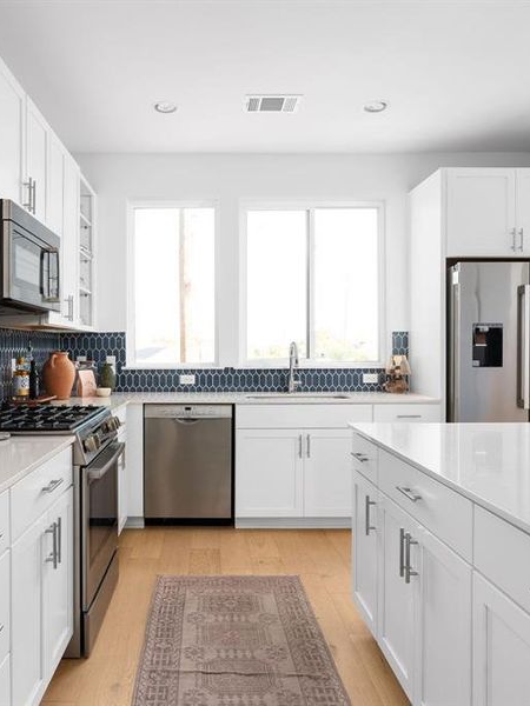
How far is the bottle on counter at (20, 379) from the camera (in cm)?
343.2
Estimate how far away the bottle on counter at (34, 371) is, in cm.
374.4
